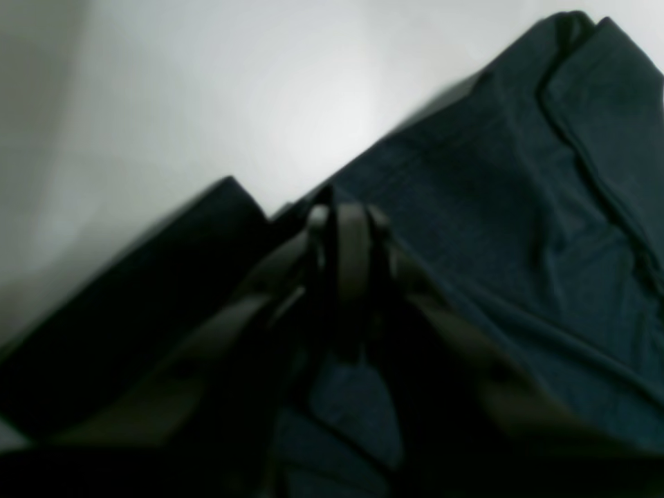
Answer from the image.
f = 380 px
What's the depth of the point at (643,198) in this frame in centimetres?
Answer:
27.0
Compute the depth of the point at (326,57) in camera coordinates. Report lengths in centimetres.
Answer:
15.2
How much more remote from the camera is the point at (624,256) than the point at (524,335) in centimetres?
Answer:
4.2
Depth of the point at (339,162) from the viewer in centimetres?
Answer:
15.9
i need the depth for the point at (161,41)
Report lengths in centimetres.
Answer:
12.6
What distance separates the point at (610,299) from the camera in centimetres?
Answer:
24.2
